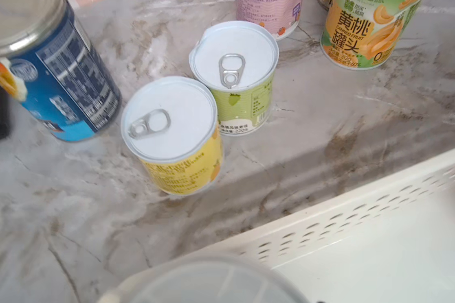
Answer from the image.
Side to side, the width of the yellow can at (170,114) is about 6.7 cm.
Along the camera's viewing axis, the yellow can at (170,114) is 21.0 cm out.
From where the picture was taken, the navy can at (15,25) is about 19.7 cm away.
